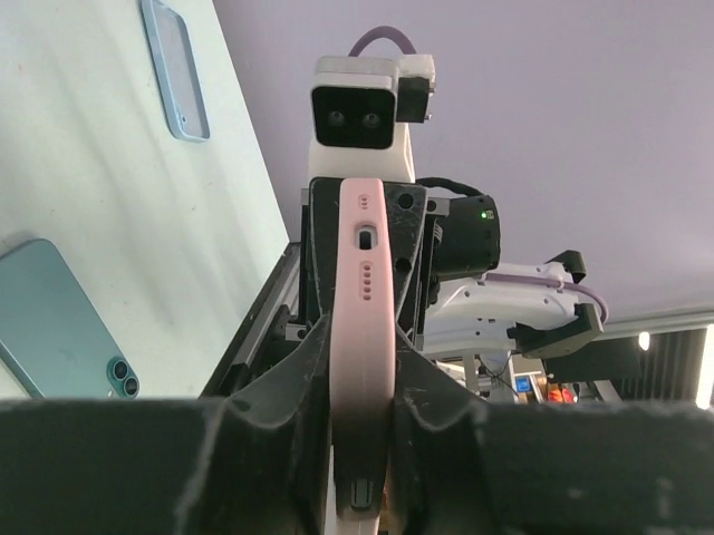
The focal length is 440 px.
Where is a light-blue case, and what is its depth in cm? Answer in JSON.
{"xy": [167, 32], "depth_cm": 49.5}
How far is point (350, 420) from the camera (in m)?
0.089
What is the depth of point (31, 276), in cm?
28.2
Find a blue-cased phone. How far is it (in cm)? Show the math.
Position in the image: (58, 348)
Edges: (7, 365), (95, 310)
Size in pixels = √((95 − 7)² + (365 − 310)²) = 104 px
Physical size ≈ 7.1 cm
Depth = focal length × physical size / size in pixels = 440 × 7.1 / 104 = 30.0 cm
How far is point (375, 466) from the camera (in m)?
0.094
